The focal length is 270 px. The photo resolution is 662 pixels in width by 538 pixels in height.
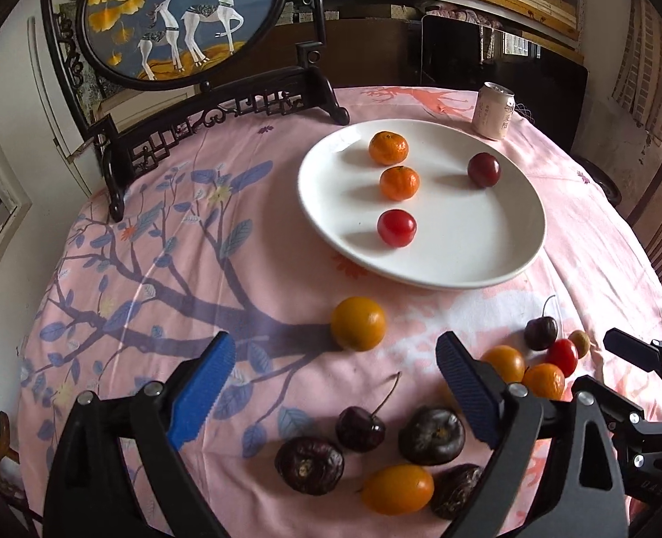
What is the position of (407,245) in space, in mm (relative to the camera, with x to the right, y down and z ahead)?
(65, -20, 225)

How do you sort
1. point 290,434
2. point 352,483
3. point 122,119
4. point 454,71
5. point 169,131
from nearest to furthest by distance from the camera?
1. point 352,483
2. point 290,434
3. point 169,131
4. point 122,119
5. point 454,71

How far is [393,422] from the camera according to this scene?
152mm

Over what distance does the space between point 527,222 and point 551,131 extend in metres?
1.484

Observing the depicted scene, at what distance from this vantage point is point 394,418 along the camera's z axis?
0.503 ft

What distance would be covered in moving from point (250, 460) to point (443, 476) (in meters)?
0.125

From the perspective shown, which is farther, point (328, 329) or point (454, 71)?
point (454, 71)

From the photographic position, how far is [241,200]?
27.2 centimetres

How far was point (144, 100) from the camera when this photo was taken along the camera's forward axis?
0.778m

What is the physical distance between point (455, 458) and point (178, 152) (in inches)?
20.22

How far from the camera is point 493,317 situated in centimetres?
18.5

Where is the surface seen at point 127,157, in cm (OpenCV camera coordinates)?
(-30.9, -16.4, 29.8)

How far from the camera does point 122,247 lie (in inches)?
10.21

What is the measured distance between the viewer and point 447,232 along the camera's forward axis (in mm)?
234

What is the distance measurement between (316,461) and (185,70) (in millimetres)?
449

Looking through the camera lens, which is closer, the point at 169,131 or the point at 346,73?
the point at 169,131

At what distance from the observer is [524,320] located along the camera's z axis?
18.1 centimetres

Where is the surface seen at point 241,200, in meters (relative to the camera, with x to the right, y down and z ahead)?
(-0.096, -0.073, 0.272)

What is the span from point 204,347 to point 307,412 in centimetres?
9.2

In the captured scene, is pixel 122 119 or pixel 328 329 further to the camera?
pixel 122 119

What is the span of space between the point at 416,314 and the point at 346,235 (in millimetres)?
88

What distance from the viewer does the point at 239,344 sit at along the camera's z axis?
18.8cm

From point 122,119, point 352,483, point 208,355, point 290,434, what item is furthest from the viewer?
point 122,119
